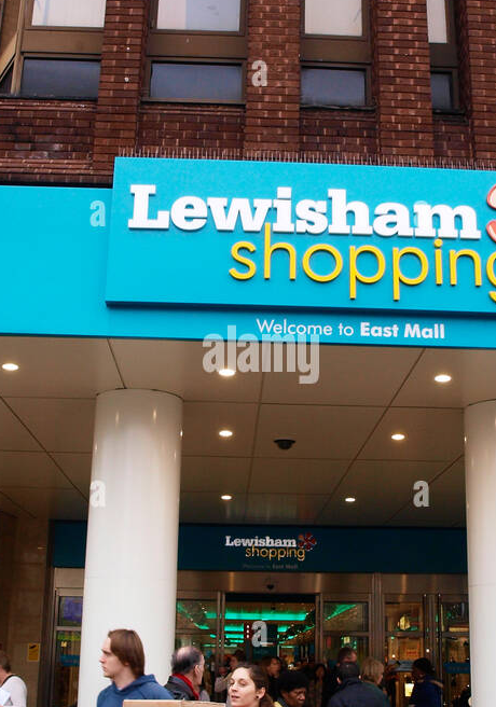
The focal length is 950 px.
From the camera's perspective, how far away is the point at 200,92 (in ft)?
32.7

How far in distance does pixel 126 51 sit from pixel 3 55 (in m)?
1.80

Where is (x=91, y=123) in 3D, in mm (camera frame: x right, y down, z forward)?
(-1537, -2247, 9466)

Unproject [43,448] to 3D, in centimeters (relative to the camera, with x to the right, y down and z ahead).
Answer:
(-273, 128, 1266)

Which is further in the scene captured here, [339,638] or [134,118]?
[339,638]

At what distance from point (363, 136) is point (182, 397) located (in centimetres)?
326

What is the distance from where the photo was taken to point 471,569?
943 cm

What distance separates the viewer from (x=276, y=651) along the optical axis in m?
17.3

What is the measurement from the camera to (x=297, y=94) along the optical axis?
31.5 feet

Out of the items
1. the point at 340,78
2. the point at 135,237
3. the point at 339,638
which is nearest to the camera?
the point at 135,237

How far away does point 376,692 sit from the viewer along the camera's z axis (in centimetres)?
789

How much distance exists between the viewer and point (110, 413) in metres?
9.63

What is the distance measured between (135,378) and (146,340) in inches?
50.1

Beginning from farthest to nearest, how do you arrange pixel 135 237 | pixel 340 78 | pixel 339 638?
pixel 339 638 > pixel 340 78 > pixel 135 237

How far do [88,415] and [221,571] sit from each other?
764 centimetres

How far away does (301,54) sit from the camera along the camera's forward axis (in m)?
10.2

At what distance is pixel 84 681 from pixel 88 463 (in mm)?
4952

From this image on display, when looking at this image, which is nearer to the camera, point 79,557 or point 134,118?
point 134,118

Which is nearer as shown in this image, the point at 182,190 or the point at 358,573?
the point at 182,190

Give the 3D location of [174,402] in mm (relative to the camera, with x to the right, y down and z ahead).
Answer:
(-761, 513, 9780)

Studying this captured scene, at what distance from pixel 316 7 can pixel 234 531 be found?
10.4m

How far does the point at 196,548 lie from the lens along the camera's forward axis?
1768 cm

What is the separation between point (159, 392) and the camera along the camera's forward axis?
968 centimetres
